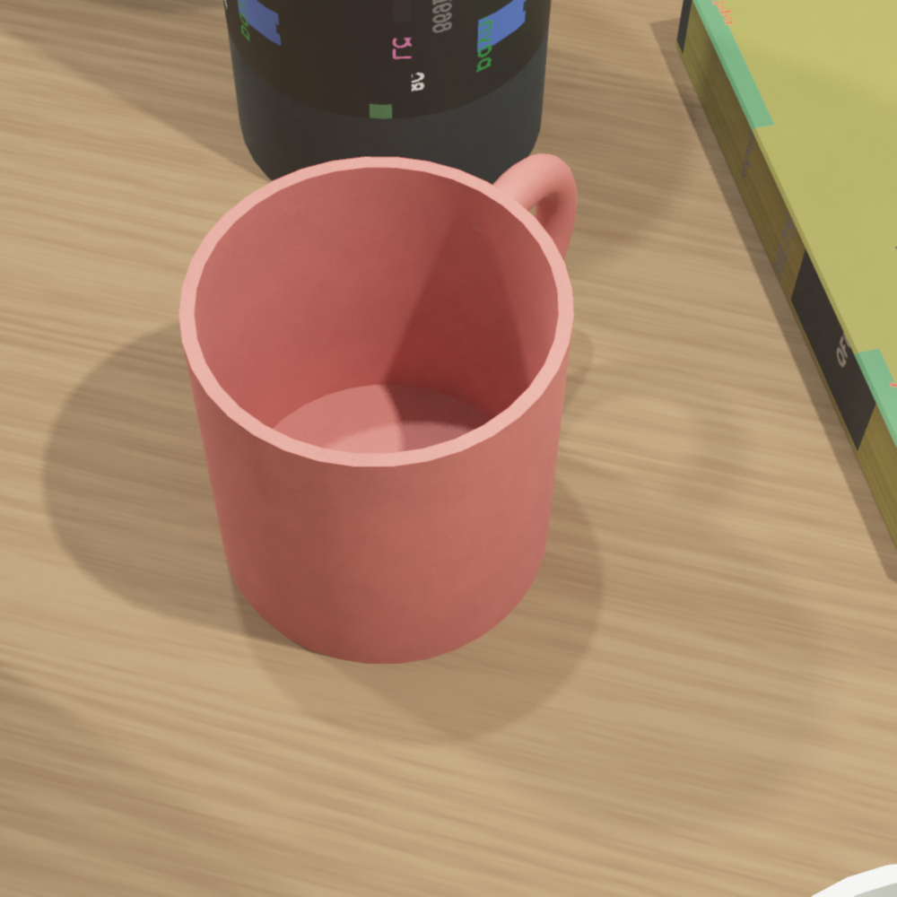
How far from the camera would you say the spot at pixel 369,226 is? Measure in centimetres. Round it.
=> Approx. 38cm
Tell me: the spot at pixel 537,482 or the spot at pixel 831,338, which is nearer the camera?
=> The spot at pixel 537,482
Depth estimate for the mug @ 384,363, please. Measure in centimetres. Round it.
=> Approx. 42cm
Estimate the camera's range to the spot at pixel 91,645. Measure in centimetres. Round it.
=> Approx. 39cm
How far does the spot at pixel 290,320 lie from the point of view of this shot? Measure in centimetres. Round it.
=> Approx. 40cm
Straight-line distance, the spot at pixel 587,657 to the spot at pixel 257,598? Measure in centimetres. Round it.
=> Approx. 8cm
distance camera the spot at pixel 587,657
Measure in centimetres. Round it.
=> Approx. 39cm
